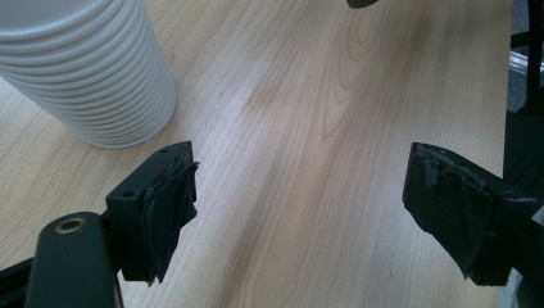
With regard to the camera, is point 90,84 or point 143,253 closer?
point 143,253

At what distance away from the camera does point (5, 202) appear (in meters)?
0.16

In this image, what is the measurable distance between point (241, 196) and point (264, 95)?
3.03 inches

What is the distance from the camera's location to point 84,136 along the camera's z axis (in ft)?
0.55

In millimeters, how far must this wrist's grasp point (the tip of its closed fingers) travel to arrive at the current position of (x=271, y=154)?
76

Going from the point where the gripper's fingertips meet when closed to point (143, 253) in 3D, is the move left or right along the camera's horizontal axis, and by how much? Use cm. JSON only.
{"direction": "left", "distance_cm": 4.2}

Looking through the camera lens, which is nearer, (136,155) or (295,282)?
(295,282)

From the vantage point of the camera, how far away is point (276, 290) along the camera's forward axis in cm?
15.6

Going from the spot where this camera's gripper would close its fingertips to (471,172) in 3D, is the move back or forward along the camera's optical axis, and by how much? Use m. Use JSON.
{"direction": "back", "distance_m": 0.038}

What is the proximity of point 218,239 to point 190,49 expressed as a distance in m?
0.14

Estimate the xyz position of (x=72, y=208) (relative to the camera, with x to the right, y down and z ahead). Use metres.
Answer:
(-0.117, 0.032, 0.162)

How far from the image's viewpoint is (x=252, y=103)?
201 millimetres

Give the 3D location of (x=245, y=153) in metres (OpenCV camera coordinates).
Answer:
(-0.018, -0.001, 0.186)

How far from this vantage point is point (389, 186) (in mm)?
186

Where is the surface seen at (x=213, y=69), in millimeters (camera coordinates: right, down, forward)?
(-44, -63, 209)

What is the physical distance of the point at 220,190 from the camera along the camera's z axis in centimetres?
17.5

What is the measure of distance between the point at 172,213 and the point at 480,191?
0.270 feet

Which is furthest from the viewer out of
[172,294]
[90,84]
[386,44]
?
[386,44]

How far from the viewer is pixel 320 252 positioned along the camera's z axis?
16.6 centimetres

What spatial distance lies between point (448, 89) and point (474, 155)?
5.8cm

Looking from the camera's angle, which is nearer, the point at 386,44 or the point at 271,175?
the point at 271,175

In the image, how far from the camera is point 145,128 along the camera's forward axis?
0.572 ft

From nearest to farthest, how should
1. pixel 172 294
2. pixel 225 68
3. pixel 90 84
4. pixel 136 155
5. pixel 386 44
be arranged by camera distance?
1. pixel 90 84
2. pixel 172 294
3. pixel 136 155
4. pixel 225 68
5. pixel 386 44

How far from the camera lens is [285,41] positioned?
0.740 ft

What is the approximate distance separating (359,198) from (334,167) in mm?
26

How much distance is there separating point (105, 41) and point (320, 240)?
149mm

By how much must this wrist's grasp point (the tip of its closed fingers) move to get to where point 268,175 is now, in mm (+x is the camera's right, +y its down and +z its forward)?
(-12, 12, 70)
